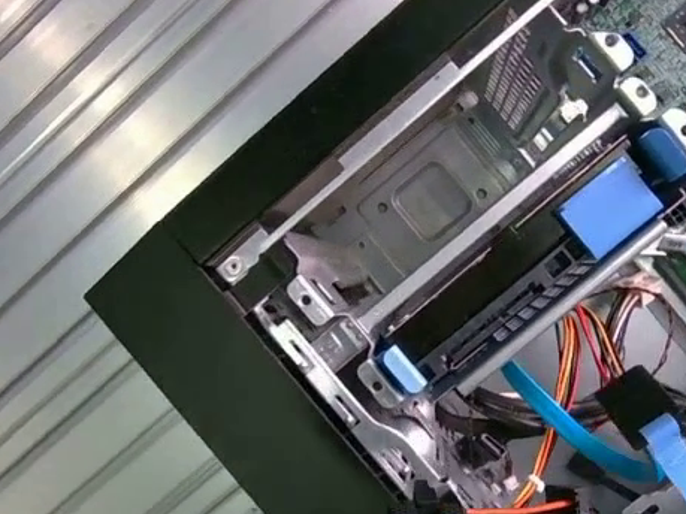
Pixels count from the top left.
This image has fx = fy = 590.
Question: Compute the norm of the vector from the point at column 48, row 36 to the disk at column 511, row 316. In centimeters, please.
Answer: 33.7 cm.

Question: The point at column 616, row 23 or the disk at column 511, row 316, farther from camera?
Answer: The point at column 616, row 23.

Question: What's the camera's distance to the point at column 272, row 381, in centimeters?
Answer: 17.9 cm.

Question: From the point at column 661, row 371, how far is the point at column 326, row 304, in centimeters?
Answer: 22.5 cm.

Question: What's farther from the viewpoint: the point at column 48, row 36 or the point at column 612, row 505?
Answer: The point at column 48, row 36.

